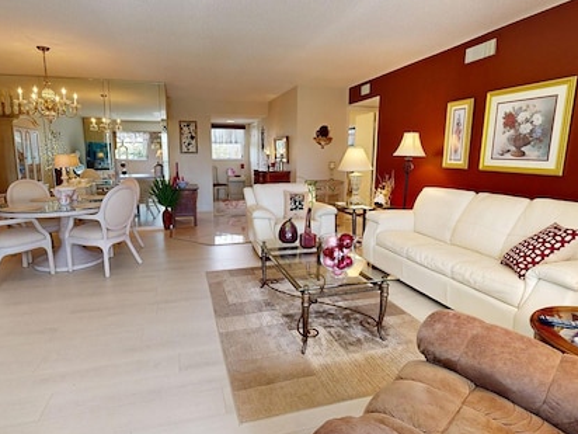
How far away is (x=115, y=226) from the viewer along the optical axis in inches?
139

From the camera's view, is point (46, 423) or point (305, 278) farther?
point (305, 278)

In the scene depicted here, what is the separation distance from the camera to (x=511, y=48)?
3249 millimetres

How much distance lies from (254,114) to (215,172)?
2.98 metres

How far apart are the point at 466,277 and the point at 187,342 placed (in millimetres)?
2071

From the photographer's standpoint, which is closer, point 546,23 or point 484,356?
point 484,356

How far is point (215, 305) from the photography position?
9.25 feet

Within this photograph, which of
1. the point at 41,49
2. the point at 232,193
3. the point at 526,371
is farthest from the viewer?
the point at 232,193

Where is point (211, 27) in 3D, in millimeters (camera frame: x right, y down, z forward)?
(-747, -1798, 3071)

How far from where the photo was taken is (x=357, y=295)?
10.2 ft

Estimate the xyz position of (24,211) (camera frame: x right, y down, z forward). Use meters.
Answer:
(-2.63, -0.06, 3.15)

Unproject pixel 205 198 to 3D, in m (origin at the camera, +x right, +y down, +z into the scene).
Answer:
(-1.88, -0.42, 7.32)

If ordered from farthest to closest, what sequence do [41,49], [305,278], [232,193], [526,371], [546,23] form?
[232,193]
[41,49]
[546,23]
[305,278]
[526,371]

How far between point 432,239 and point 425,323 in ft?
7.21

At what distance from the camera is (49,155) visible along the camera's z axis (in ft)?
17.2

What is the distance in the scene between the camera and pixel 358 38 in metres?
3.48

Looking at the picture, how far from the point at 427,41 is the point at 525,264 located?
2.54 meters

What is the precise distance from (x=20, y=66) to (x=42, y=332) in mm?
3909

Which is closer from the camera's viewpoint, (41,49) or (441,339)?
(441,339)

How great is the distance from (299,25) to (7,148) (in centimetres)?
473

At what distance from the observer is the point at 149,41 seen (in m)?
3.39

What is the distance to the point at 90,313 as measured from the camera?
2.61 m

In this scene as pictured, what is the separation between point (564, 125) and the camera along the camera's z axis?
2886 millimetres
